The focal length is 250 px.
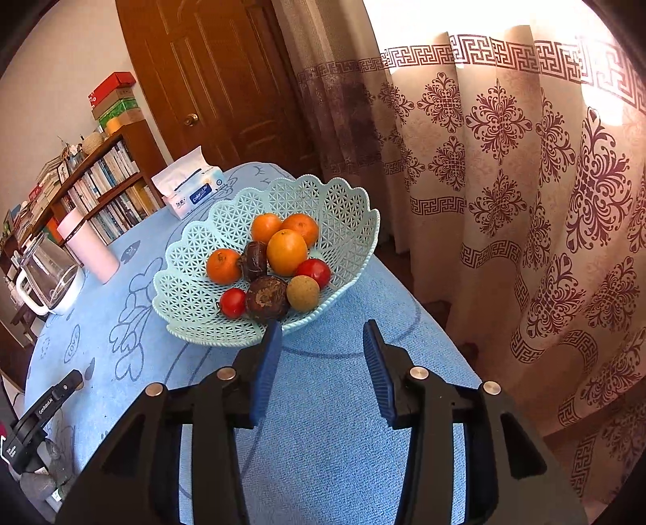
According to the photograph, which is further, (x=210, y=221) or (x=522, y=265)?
(x=522, y=265)

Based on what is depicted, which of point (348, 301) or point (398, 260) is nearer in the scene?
point (348, 301)

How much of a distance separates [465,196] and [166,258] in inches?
18.46

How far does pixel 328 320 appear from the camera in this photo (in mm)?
191

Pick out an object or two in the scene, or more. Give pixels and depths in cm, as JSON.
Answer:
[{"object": "fruit-filled basket", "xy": [343, 210], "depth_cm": 24.5}]

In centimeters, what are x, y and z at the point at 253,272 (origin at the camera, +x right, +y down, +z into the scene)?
(-5.8, 0.7, 21.0)

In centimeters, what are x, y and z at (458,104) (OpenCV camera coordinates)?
(30.5, -35.3, 40.0)

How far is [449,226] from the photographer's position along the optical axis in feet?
2.054

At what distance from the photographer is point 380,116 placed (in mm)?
718

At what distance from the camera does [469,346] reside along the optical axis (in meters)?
0.628

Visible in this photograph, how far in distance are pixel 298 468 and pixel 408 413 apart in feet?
0.318

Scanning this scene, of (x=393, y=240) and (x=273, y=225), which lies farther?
(x=393, y=240)

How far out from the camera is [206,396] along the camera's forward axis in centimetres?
6.3

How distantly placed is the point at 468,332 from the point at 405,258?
52.5cm

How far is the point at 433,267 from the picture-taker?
0.741m

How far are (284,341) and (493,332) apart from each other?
59.5 cm

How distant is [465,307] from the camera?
54.2 centimetres

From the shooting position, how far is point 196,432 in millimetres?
49
